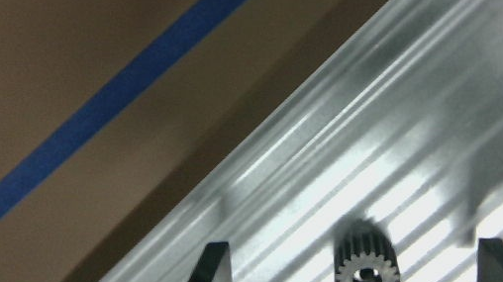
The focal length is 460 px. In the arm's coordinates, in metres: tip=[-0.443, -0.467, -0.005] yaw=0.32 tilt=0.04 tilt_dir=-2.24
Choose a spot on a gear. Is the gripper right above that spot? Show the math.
Gear: pixel (367, 272)
Spot straight below the gripper: (351, 255)
Error right in the picture ≈ 0.005 m
Error up in the picture ≈ -0.004 m
Picture right, in the arm's axes = (cos(yaw), sin(yaw)) = (cos(0.32), sin(0.32)) = (0.949, 0.315)
Picture up, in the arm's axes = (-sin(yaw), cos(yaw)) = (-0.315, 0.949)
Move = error right × picture right + error up × picture up = 0.005 × (0.949, 0.315) + (-0.004) × (-0.315, 0.949) = (0.006, -0.002) m
Goal = tip + move = (-0.443, -0.467) + (0.006, -0.002) = (-0.437, -0.469) m
Distance to move = √(0.006² + (-0.002)²) = 0.006 m
Lined up (within 0.02 m)? 0.006 < 0.02, so yes
